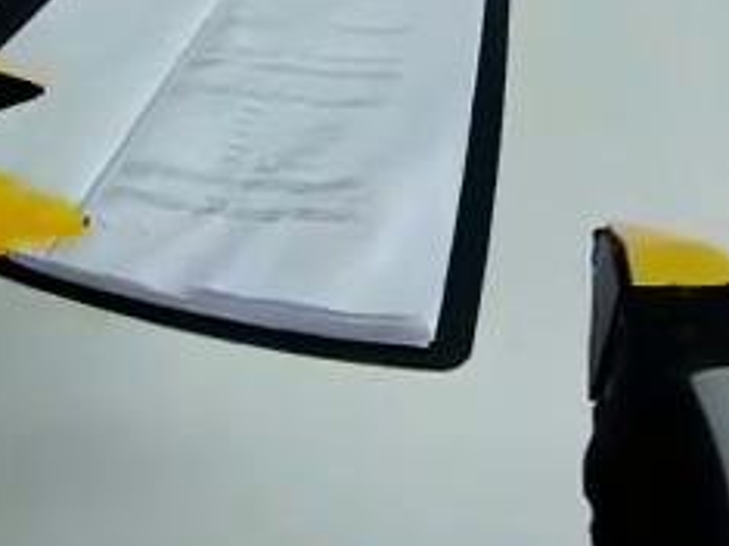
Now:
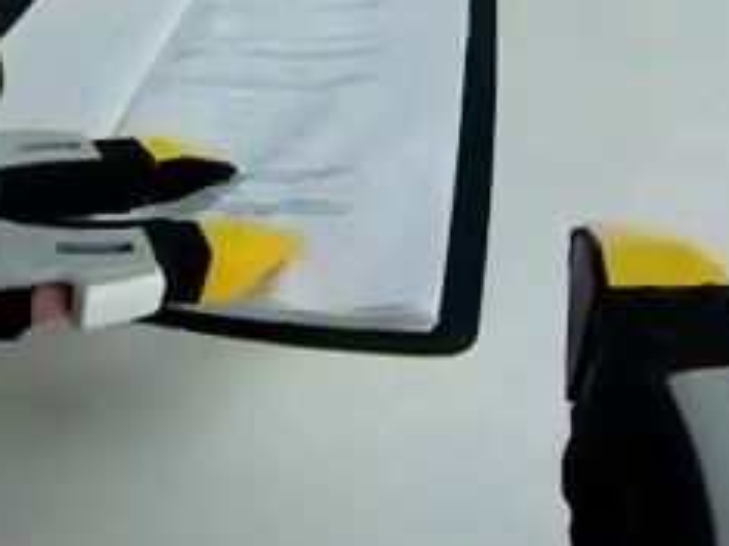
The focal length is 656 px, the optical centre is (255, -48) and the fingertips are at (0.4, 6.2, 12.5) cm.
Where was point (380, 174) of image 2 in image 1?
[387, 191]
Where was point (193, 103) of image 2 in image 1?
[209, 111]
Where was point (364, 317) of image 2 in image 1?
[365, 327]
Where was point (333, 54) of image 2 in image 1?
[348, 74]
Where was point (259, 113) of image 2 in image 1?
[272, 124]
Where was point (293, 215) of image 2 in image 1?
[299, 222]
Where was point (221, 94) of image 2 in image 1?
[237, 104]
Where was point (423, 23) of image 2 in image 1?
[437, 51]
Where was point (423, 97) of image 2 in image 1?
[432, 121]
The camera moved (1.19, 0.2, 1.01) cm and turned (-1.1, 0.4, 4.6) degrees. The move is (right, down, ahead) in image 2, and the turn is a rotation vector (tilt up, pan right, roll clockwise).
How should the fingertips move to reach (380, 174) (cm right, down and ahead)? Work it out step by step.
In image 1: (387, 191)
Lens distortion: too large to triangulate
Estimated depth ≈ 26.4 cm
Right of the camera ≈ 5.3 cm
Down from the camera ≈ 9.4 cm
From the fingertips = (right, down, depth) − fingertips = (5.3, 9.4, 26.4) − (0.4, 6.2, 12.5) = (4.9, 3.2, 13.9) cm
Between the fingers? no
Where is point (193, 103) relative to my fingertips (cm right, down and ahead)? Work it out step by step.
In image 1: (209, 111)
Lens distortion: small
Without the rotation = (209, 111) rotated by (1.1, -0.4, -4.6) degrees = (217, 101)
Shift in x = 217 − 193 = 24 px
Pixels from centre = 217 − 255 = -38 px
Depth = (focal length × move right − pixels from centre × move ahead) ÷ shift = (656 × 1.19 − (-38) × 1.01) ÷ 24 = (780.64 − (-38.38)) ÷ 24 = 819.02 ÷ 24 = 34.1 cm
Right of the camera ≈ -3.3 cm
Down from the camera ≈ 8.0 cm
From the fingertips = (right, down, depth) − fingertips = (-3.3, 8.0, 34.1) − (0.4, 6.2, 12.5) = (-3.7, 1.8, 21.6) cm
Between the fingers? no
